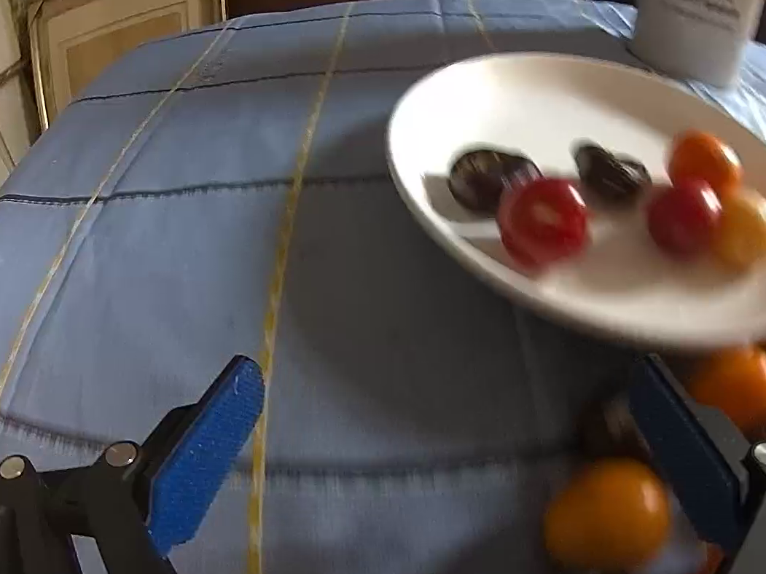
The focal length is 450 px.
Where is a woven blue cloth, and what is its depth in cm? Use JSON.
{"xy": [424, 406], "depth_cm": 16.1}
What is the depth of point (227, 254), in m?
0.212
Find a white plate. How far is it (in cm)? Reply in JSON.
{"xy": [533, 103], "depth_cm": 31.0}
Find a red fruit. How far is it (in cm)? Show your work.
Pixel: (542, 215)
Endpoints: (500, 235), (586, 206)
Size in pixels = sqrt((586 - 500)**2 + (235 - 206)**2) = 91 px
True size ~ 3.7 cm
Distance = focal length * true size / size in pixels = 450 * 3.7 / 91 = 18.3 cm
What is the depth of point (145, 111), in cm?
32.6
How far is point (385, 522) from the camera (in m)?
0.127
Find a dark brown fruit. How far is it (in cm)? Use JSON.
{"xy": [481, 173], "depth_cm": 21.6}
